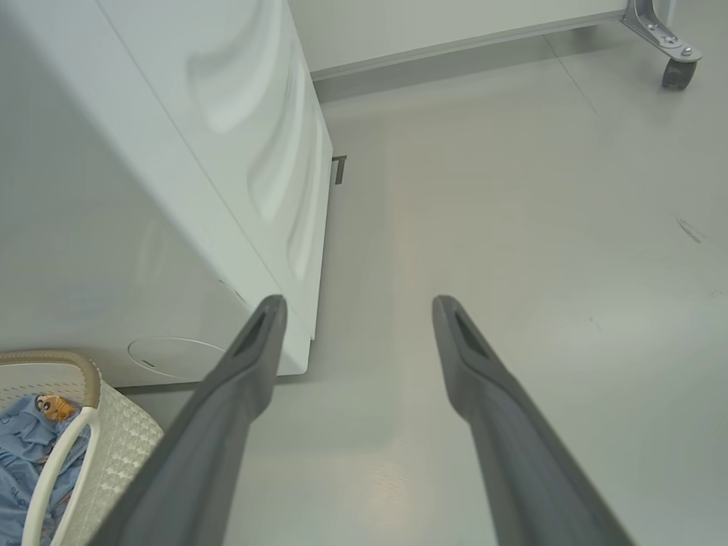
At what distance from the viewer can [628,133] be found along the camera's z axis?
0.640m

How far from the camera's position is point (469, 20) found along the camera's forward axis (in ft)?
2.548

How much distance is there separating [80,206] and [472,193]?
0.547 metres

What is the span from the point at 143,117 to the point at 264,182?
0.173 metres

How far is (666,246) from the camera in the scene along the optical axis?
47.8 centimetres

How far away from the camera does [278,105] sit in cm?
45.2

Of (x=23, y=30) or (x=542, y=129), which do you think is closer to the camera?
(x=23, y=30)

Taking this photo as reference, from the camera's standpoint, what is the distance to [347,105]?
959 mm

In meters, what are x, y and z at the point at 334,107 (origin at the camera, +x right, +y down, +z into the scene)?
(-0.079, -0.423, 0.972)

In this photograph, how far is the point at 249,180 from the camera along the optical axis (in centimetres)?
33.9

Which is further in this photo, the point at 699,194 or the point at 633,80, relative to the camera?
the point at 633,80

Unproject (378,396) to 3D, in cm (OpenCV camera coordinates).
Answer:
(1.6, 14.4, 42.8)

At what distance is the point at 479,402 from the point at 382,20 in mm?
899

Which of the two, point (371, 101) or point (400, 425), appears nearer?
point (400, 425)

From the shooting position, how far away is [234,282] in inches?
11.44

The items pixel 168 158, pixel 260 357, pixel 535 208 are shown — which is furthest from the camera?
pixel 535 208

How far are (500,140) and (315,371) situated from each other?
539 millimetres

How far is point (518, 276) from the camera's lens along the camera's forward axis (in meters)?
0.498

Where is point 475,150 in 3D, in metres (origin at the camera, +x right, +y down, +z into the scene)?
(0.199, -0.224, 0.705)

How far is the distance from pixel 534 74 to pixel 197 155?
0.830 m

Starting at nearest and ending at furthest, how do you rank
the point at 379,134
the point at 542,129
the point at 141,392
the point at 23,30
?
the point at 23,30
the point at 141,392
the point at 542,129
the point at 379,134

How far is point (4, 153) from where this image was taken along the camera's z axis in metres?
0.190

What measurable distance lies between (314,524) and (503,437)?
0.368 meters
